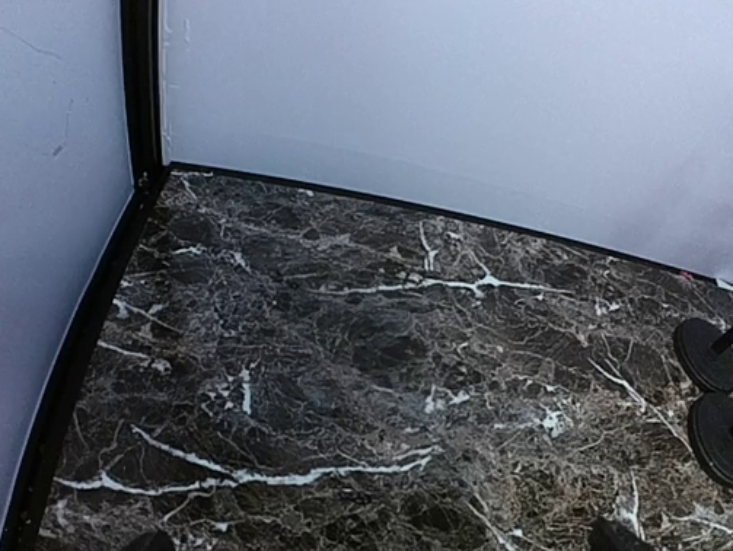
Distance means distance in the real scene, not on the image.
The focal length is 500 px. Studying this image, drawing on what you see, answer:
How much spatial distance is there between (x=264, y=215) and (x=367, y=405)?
225 millimetres

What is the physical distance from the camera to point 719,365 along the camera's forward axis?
49.0 centimetres

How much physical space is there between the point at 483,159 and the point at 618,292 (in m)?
0.228

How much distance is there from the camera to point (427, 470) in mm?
361

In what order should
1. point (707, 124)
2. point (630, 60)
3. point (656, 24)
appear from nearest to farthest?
point (656, 24) < point (630, 60) < point (707, 124)

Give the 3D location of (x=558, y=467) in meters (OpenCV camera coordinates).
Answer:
(0.165, 0.162, 0.384)

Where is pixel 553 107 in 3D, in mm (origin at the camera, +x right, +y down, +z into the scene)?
(194, -178, 481)

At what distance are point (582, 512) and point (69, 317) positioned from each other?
48.7 centimetres

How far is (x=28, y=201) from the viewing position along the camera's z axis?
31.3cm

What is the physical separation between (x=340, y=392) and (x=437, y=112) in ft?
0.975

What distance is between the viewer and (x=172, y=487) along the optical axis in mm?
310

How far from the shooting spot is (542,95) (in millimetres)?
472

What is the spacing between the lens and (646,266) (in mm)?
602

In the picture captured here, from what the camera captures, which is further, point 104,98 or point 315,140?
point 315,140

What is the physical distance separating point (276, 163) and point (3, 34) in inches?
13.56

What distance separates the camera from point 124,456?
0.314 metres

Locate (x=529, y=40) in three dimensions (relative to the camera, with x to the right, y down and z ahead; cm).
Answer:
(15.6, -22.7, 42.8)

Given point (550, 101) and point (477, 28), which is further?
point (550, 101)

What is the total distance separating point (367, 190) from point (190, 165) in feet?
0.687

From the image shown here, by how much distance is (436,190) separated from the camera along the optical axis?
57.0 cm

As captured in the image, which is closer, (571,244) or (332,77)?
(332,77)

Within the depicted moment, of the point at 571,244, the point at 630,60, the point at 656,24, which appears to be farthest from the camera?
the point at 571,244

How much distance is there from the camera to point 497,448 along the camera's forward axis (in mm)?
385
